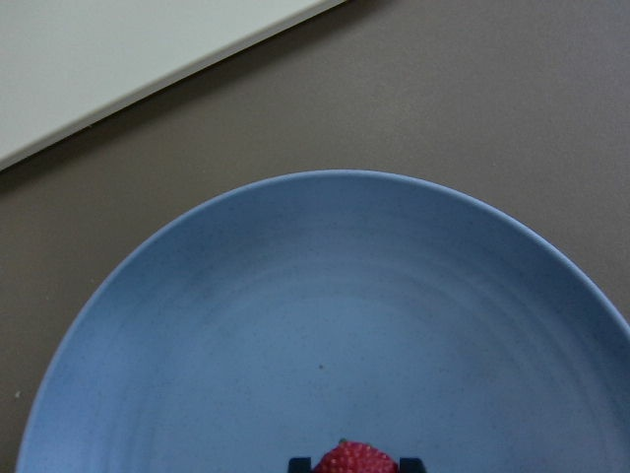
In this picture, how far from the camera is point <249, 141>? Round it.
0.23 metres
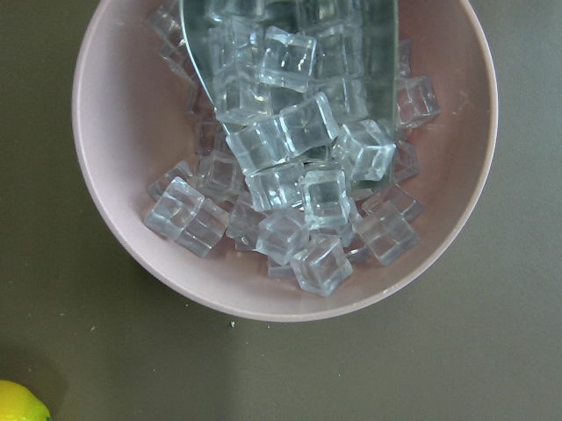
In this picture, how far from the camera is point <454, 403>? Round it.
0.29 metres
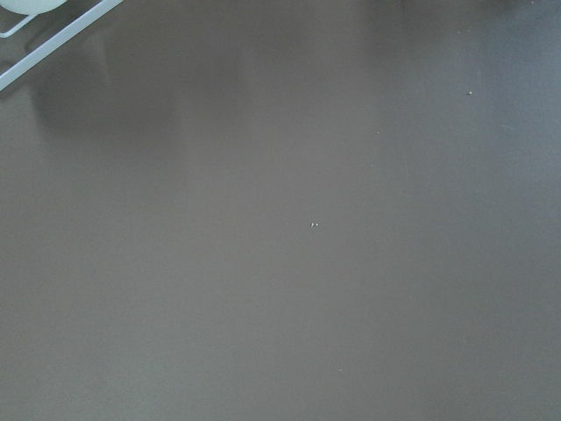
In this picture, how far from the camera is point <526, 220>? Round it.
0.36 metres
